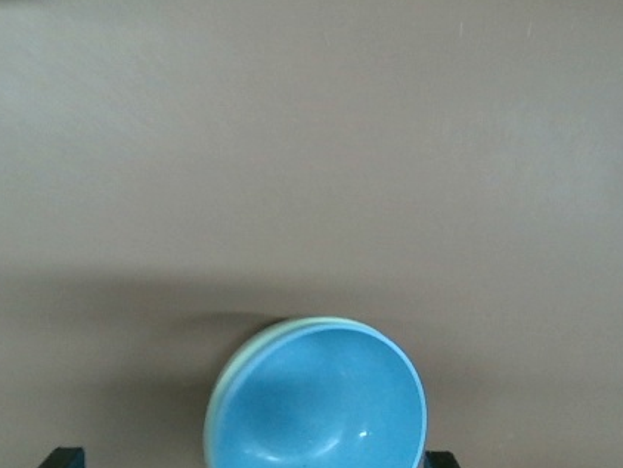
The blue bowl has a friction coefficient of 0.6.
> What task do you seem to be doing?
Probably stacking or unstacking bowls.
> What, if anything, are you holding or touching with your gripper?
Possibly a bowl; contact isn't clear.
> Looking at this photo, is the spot at (344, 353) or the spot at (585, 188) farther from where the picture was taken?
The spot at (585, 188), by depth.
> what's the real distance the green bowl near (216, 406) to the spot at (344, 353)
Close to 0.089 m.
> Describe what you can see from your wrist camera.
A blue bowl sits inside a pale green bowl at the bottom of the view, with dark gripper tips showing on either side. Behind them is a plain, greyish-beige surface with soft shadows. Nothing else is on the visible part of the surface.
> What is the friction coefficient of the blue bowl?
The blue bowl's friction coefficient is 0.6.
> Nearer to camera: the green bowl near (216, 406), or the spot at (406, 8)?
Pretty sure it's the green bowl near (216, 406).
